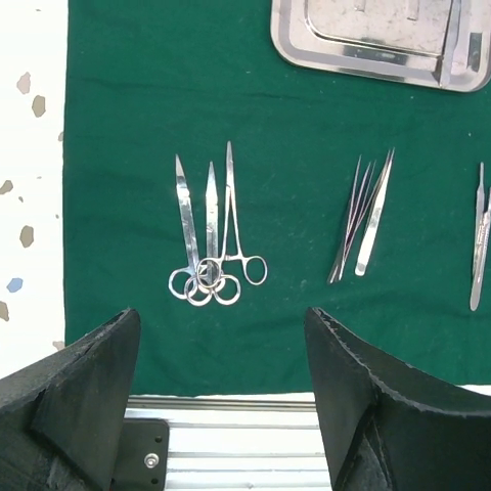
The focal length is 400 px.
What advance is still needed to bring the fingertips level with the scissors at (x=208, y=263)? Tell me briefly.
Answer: 16.7 cm or so.
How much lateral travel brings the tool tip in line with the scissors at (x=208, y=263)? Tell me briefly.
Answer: Something like 2.6 cm left.
